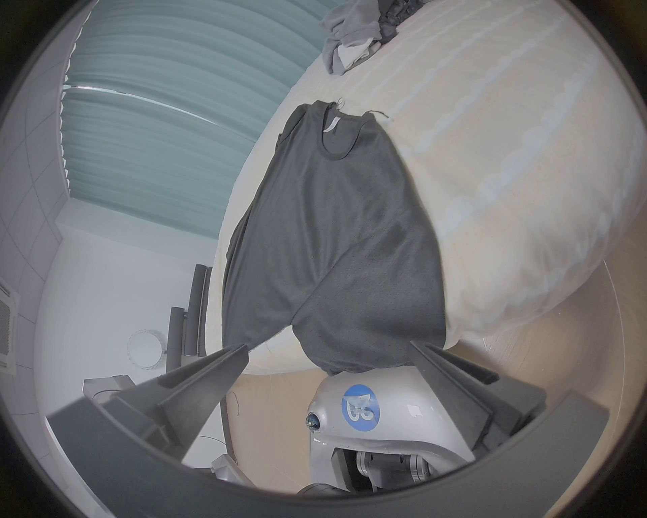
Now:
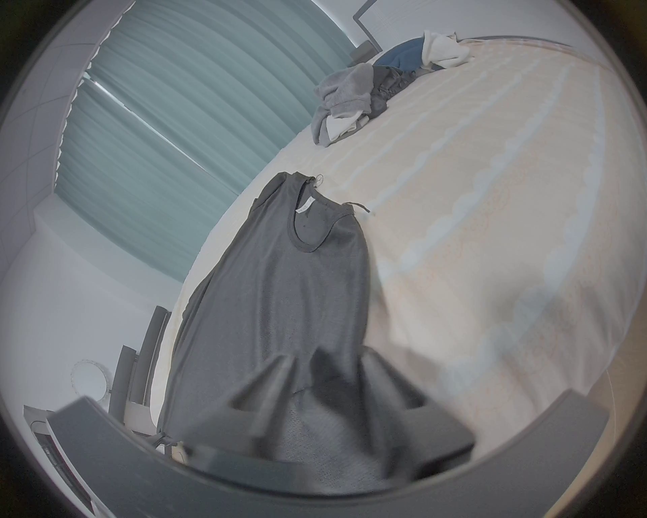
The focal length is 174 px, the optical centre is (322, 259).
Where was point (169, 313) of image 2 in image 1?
[209, 268]
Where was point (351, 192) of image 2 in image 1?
[372, 106]
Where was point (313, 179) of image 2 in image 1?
[335, 104]
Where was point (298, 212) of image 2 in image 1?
[326, 132]
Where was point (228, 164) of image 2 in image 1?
[239, 113]
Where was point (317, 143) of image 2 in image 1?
[332, 72]
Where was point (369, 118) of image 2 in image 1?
[381, 44]
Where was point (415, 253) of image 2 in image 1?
[426, 140]
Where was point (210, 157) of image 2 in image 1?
[219, 111]
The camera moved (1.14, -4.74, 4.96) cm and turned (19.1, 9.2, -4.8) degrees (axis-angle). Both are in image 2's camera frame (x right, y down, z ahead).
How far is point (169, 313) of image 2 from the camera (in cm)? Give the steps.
In image 1: (209, 268)
Lens distortion: too large to triangulate
Depth by eye ≈ 169.4 cm
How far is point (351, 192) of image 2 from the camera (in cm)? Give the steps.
In image 1: (372, 106)
Lens distortion: too large to triangulate
Depth by eye ≈ 21.0 cm
